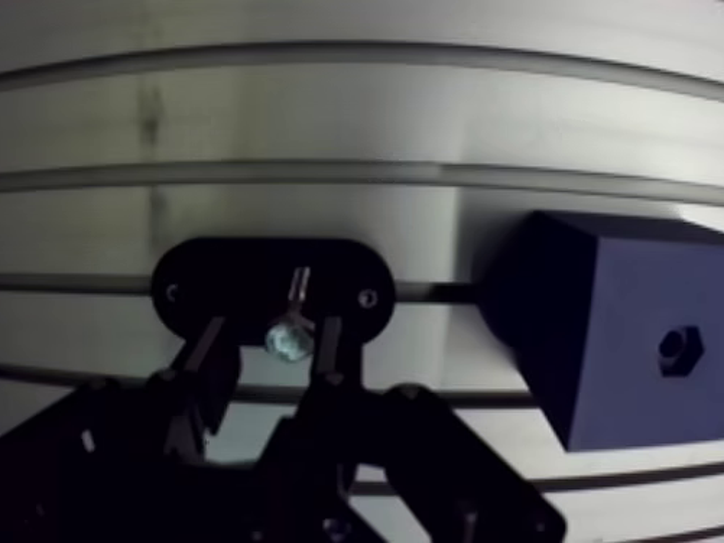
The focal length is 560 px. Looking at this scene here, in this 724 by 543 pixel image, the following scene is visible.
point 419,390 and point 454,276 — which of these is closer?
point 419,390

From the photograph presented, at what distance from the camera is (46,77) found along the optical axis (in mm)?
222

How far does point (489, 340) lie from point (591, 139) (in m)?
0.098

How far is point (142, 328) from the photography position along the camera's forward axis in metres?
0.242

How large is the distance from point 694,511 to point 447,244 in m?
0.220

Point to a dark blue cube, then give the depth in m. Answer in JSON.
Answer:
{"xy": [619, 325], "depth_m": 0.162}

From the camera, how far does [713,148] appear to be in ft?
0.702

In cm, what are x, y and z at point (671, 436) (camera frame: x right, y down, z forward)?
(11.1, 5.9, 17.1)

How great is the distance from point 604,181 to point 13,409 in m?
0.323

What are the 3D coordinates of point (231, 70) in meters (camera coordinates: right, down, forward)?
(-0.054, -0.084, 0.215)

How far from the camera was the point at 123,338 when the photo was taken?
24.3 cm

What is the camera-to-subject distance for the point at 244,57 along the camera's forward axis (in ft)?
0.719

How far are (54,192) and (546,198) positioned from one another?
0.728 feet

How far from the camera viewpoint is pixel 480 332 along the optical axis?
0.237m

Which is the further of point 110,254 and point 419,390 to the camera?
point 110,254

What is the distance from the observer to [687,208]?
221 mm

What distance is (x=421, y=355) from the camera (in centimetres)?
24.0

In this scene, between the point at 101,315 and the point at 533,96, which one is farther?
the point at 101,315
